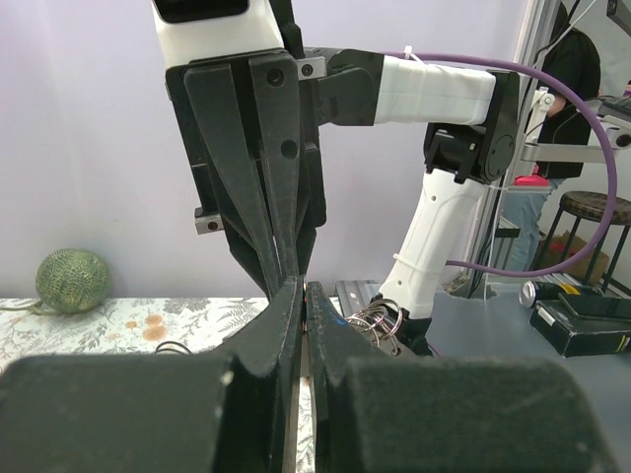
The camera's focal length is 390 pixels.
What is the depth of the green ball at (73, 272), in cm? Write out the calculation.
Physical size ≈ 11.3 cm
Endpoints: (73, 249), (73, 312)
Apparent size = 312 - 249 = 63 px
Depth = focal length × physical size / apparent size = 390 × 11.3 / 63 = 70.0 cm
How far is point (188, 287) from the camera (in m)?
0.820
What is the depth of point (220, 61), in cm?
17.6
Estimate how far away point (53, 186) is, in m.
0.709
